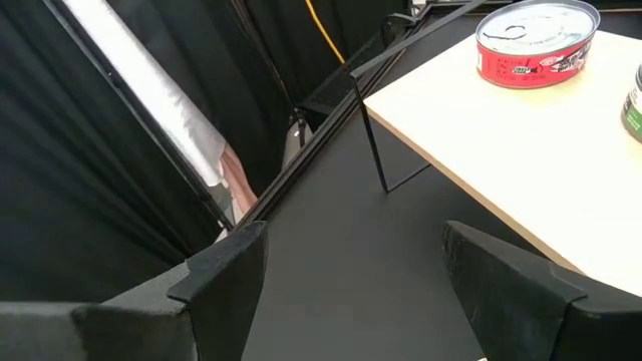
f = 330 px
The distance separating the red tin @ <537, 45> and the point at <56, 270> is roughly 51.8 inches.
The image puts the red tin @ <537, 45> at a depth of 9.9 inches.
The distance between the camera and the point at <260, 208> comes out to 18.8 inches.
Relative to the point at <238, 284>, the point at <202, 117> is further back by 43.3 inches.
The actual distance between the point at <83, 167> and the point at <488, 159> is close to 46.1 inches.
The distance separating the point at <202, 117> and the point at <238, 284> is roughly 47.5 inches.
Measured from the camera, the farther of the point at <83, 167> and the point at <488, 159> is the point at <83, 167>.
